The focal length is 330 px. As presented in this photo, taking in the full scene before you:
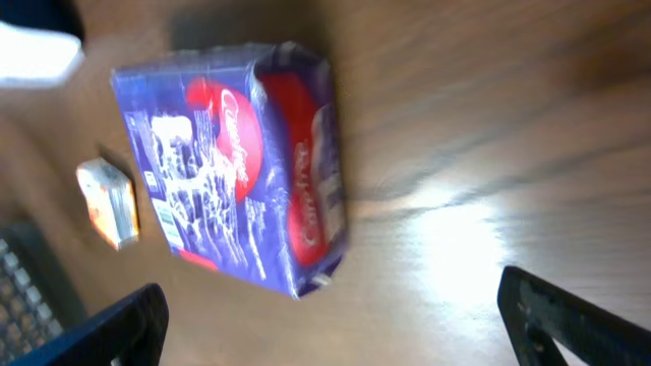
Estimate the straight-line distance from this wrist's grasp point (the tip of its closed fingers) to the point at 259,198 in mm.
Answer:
74

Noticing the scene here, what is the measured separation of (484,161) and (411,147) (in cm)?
3.3

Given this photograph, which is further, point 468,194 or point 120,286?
point 120,286

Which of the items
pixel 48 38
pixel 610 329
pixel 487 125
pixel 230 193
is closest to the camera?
pixel 610 329

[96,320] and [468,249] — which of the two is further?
[468,249]

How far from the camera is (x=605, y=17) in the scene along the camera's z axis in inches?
4.31

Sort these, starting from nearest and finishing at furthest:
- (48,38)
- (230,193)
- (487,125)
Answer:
(487,125)
(230,193)
(48,38)

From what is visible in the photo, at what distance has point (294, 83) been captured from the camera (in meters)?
0.145

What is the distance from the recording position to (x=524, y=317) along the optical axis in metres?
0.083

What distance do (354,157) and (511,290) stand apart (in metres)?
0.108

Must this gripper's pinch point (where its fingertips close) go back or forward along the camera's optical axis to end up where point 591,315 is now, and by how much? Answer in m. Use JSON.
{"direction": "back", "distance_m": 0.029}

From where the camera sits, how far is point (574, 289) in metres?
0.148

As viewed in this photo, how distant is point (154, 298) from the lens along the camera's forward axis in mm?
91

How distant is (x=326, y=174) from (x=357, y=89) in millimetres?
46

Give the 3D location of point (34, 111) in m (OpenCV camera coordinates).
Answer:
(-0.339, -0.083, 0.384)

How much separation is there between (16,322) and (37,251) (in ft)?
0.370

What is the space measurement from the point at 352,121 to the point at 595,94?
10.0cm

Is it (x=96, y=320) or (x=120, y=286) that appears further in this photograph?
(x=120, y=286)

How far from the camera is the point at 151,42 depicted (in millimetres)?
231

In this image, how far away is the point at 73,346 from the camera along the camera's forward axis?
0.209ft

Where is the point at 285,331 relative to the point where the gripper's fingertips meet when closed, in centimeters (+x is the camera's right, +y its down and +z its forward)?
(-3.2, 9.7, 19.3)

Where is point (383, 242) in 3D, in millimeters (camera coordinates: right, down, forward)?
(36, 36, 194)

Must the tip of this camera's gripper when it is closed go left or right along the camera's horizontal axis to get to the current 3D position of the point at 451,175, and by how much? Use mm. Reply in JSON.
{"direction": "right", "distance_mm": 62}

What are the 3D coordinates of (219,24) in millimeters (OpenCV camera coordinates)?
(-61, -93, 195)

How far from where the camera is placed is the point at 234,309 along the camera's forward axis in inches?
12.57

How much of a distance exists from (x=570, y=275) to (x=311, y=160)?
12.8 centimetres

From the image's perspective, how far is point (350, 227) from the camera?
0.203 meters
